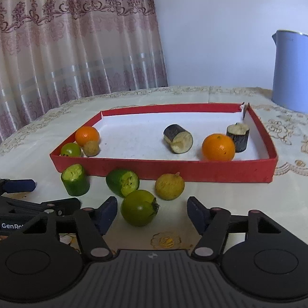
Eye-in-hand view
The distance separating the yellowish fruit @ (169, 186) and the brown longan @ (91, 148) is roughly 15.5 cm.
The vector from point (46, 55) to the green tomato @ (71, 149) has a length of 86.6 cm.
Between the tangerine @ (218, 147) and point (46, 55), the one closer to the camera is the tangerine @ (218, 147).
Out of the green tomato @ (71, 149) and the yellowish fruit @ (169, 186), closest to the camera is the yellowish fruit.
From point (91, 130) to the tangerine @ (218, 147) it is 21.3 cm.
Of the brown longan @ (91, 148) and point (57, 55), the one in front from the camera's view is the brown longan @ (91, 148).
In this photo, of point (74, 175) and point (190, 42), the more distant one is point (190, 42).
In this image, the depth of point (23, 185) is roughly 20.9 cm.
